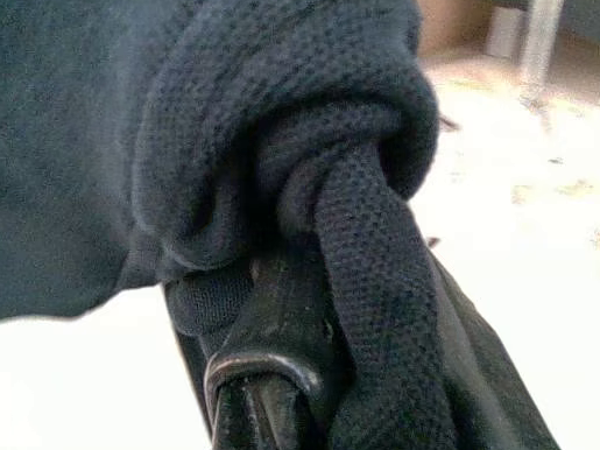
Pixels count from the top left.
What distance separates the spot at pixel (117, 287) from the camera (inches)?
It's 5.1 inches away.
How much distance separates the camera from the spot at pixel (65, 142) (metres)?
Approximately 0.089 metres.
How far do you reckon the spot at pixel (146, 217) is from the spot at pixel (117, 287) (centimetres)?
About 6.6 centimetres apart.
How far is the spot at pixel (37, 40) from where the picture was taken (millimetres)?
Maybe 78 millimetres.
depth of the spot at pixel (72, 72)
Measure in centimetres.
7.7 centimetres.
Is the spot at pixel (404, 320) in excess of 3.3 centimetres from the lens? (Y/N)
Y
